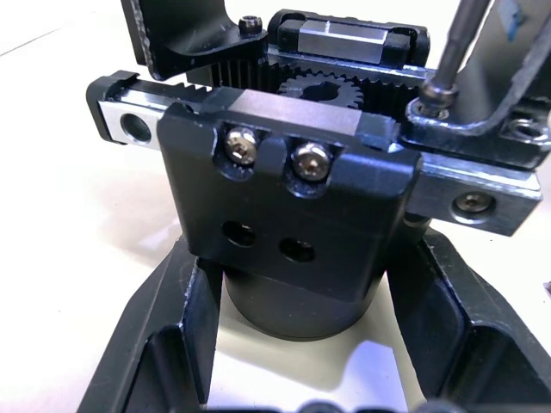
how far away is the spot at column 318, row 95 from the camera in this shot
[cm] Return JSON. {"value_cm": 6.5}
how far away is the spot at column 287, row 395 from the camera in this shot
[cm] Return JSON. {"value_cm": 8.2}
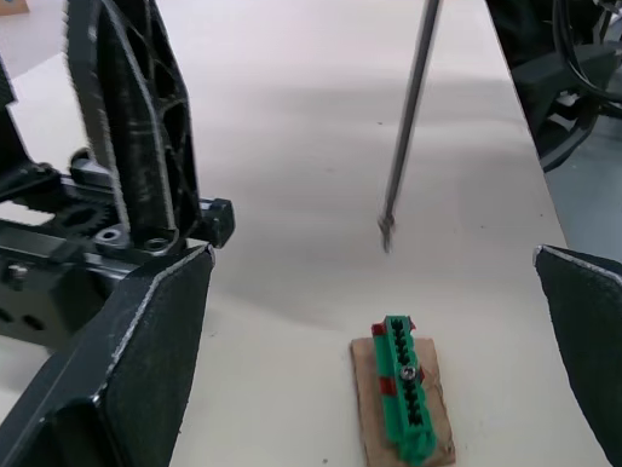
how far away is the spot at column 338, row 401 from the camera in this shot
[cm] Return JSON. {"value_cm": 16.0}
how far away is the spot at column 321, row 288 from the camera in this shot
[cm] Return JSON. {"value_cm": 20.0}
